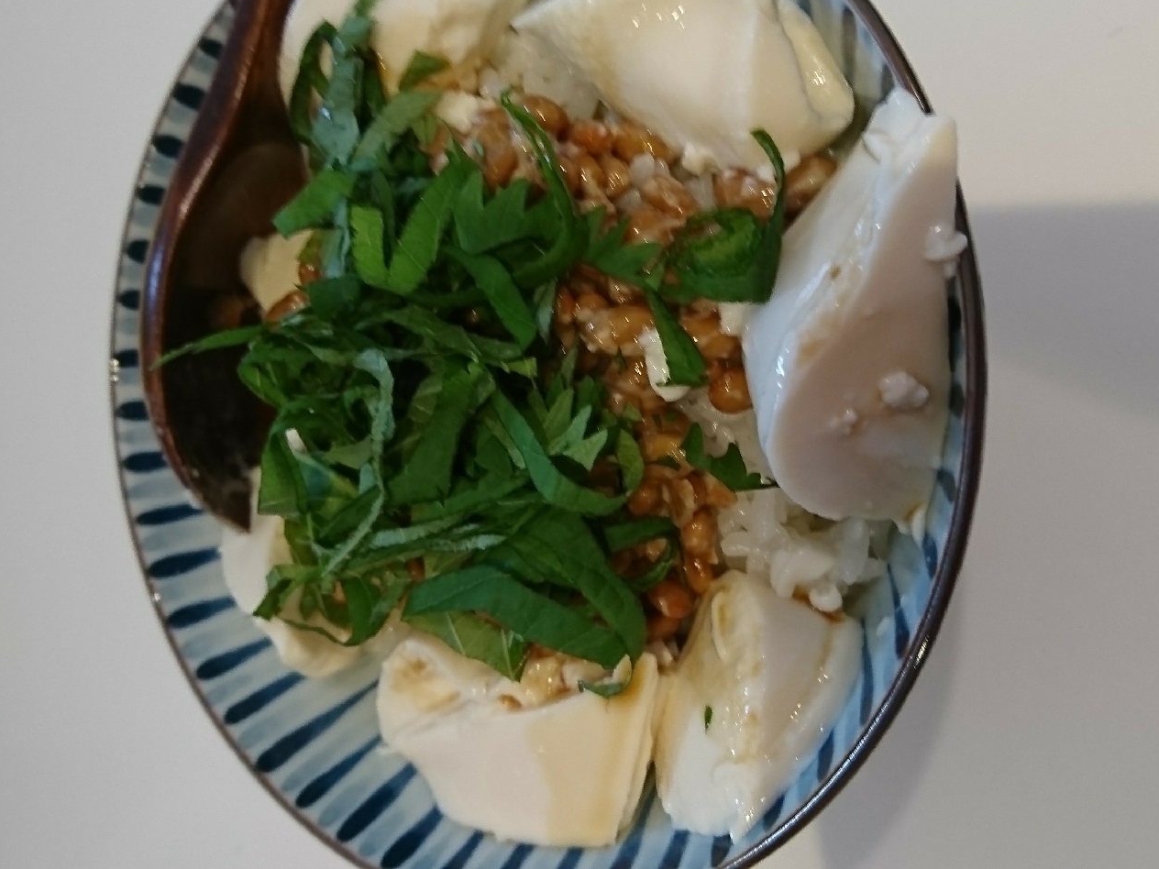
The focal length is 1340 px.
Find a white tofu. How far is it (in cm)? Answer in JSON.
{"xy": [862, 325], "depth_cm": 17.1}
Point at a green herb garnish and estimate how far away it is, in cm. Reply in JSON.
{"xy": [457, 382], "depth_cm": 20.1}
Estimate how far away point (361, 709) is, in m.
0.221
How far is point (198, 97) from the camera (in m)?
0.215
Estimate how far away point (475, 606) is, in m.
0.199
